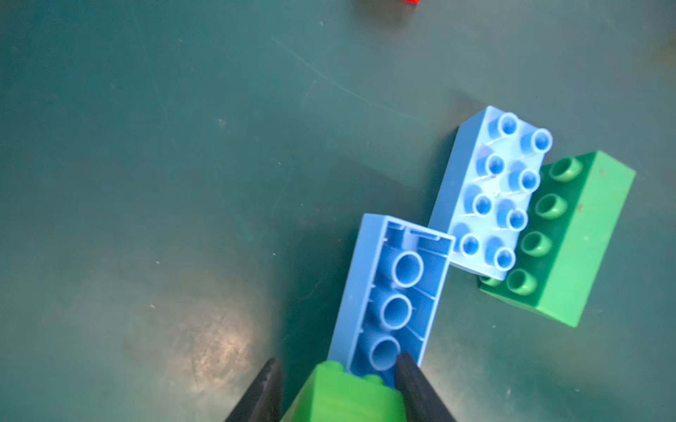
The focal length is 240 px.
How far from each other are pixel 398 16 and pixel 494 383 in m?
0.182

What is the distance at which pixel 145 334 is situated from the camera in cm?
10.6

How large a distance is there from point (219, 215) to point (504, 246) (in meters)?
0.126

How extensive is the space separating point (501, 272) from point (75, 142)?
0.191 m

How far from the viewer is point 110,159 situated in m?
0.103

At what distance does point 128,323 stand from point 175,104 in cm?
9.3

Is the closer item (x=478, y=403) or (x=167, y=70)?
(x=167, y=70)

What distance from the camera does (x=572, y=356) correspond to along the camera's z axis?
0.431 feet

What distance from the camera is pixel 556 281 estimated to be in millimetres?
93

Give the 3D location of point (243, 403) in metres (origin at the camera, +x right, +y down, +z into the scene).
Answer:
(-0.027, 0.047, 0.070)

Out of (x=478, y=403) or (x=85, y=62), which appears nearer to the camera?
(x=85, y=62)

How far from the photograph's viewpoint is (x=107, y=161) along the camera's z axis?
0.103m

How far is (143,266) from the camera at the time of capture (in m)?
0.105

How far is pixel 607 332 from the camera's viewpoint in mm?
134

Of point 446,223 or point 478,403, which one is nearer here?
point 446,223

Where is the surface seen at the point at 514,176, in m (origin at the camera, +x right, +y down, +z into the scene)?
(0.077, -0.022, 0.100)

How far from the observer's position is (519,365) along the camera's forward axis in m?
0.128

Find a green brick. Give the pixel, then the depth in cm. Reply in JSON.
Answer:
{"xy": [344, 397], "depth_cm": 6.8}
